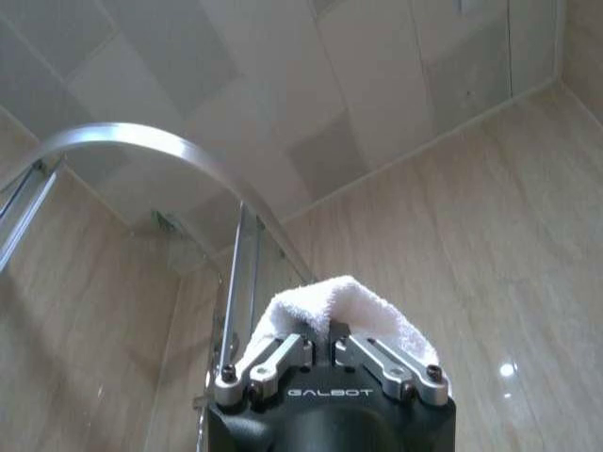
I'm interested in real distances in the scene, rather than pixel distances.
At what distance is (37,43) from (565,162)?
183.1 centimetres

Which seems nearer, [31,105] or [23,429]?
[23,429]

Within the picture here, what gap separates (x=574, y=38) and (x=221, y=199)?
142.5cm

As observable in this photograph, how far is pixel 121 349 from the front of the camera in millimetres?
1338

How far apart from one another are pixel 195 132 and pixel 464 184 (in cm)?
108.7

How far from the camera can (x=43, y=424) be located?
1037 mm

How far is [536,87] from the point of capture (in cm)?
120.6

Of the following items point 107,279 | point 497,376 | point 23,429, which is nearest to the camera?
point 497,376

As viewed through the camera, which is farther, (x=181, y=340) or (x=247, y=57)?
(x=181, y=340)

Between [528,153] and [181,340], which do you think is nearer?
[528,153]

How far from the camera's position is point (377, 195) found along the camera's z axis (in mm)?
1358

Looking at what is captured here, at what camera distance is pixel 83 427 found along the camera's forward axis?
1.135 m

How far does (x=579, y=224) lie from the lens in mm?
927

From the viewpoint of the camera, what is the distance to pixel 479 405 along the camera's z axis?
2.763ft

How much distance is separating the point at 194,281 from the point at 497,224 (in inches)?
56.01

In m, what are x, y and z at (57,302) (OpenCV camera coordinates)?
(-0.953, 0.208, 1.168)

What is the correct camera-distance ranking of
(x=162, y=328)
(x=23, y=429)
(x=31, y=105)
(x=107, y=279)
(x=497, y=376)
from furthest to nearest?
(x=162, y=328)
(x=107, y=279)
(x=31, y=105)
(x=23, y=429)
(x=497, y=376)

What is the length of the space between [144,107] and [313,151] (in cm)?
69.0

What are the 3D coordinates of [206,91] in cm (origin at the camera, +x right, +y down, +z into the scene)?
(-38.0, -40.1, 117.6)

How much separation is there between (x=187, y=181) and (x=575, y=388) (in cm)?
143.5

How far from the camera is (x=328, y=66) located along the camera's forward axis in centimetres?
114.1

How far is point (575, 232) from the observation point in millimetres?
922

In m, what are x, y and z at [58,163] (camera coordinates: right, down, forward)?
(-0.727, -0.149, 0.896)
